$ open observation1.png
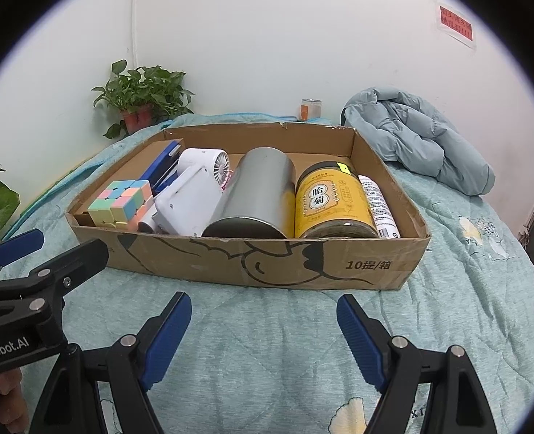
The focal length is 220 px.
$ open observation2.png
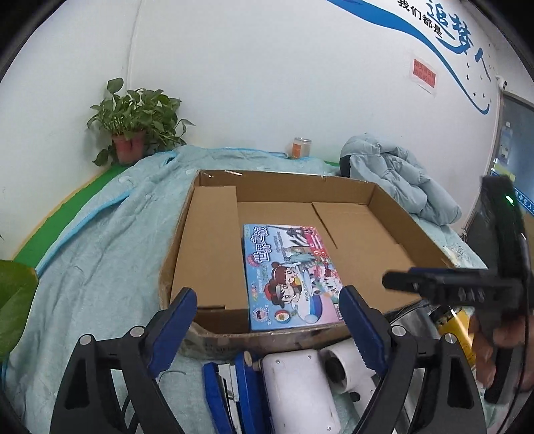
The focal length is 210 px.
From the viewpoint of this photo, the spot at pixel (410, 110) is 32.9 inches away.
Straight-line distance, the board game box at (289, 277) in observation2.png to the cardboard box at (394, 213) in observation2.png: 12.9 inches.
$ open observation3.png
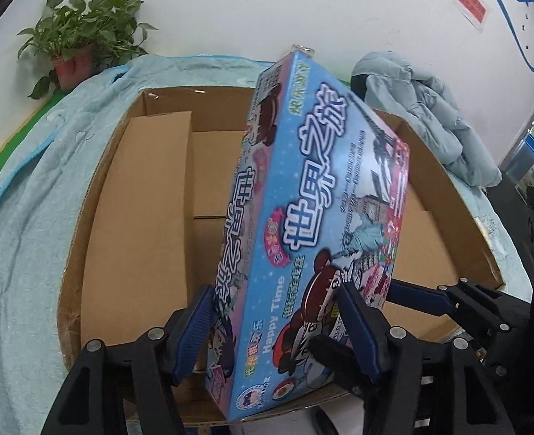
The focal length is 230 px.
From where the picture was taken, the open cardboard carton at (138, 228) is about 6.1 inches away.
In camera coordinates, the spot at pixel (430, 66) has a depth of 27.3 inches.
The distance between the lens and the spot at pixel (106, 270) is 5.2 inches.
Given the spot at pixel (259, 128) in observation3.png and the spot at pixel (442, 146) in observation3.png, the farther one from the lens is the spot at pixel (442, 146) in observation3.png.
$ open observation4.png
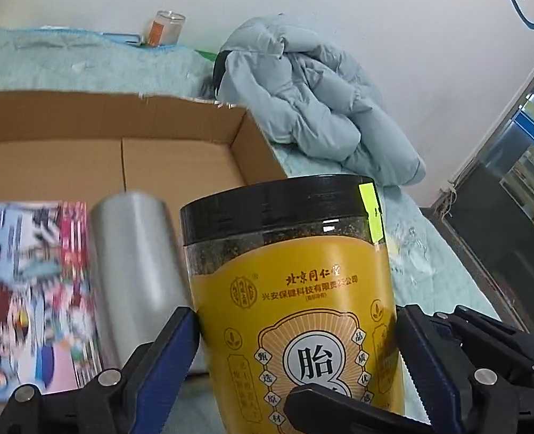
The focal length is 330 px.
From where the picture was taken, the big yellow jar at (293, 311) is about 4.0 inches away.
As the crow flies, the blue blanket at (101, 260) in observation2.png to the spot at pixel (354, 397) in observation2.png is 16.0 inches.
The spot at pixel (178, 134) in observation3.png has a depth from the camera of 8.8 inches.
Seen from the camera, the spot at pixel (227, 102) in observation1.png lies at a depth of 34.9 inches.
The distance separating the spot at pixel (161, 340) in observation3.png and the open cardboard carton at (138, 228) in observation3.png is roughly 4.4 inches.
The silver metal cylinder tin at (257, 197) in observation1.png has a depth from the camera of 8.0 inches.
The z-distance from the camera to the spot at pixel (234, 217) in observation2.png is 11.7 inches.
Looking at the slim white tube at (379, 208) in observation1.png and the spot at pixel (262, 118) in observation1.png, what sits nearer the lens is the slim white tube at (379, 208) in observation1.png.
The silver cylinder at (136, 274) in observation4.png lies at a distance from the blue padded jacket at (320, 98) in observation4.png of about 19.3 inches.
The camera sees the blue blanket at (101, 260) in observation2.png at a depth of 10.1 inches.
